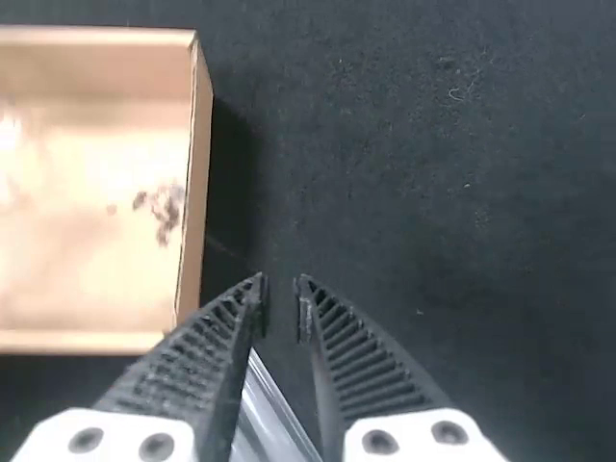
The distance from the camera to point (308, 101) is 260 millimetres.
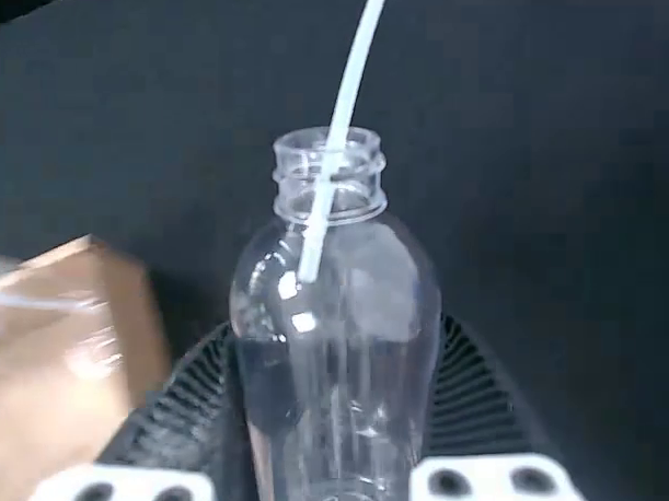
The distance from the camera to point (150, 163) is 273 millimetres.
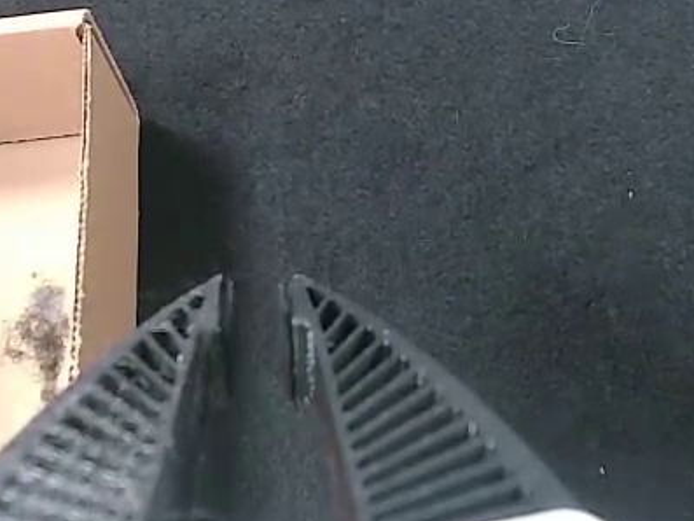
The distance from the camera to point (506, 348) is 215 millimetres.
